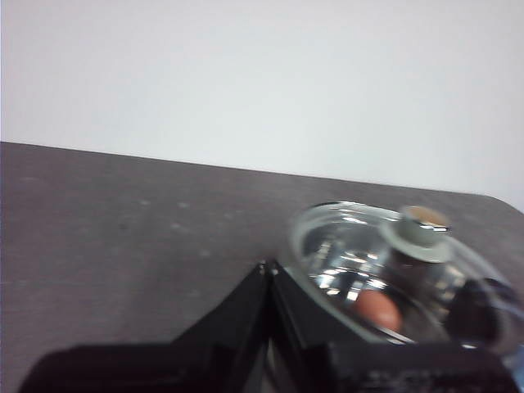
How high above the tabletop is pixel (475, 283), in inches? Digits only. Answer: 4.6
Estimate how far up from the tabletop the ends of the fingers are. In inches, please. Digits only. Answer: 9.7
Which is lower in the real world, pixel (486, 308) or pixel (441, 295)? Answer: pixel (441, 295)
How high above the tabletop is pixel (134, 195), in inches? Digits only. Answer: 0.0
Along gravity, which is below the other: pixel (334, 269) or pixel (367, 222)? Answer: pixel (334, 269)
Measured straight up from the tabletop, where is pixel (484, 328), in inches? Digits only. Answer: 3.6
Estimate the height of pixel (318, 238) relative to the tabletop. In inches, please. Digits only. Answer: 4.4
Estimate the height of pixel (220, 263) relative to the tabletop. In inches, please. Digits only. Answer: 0.0
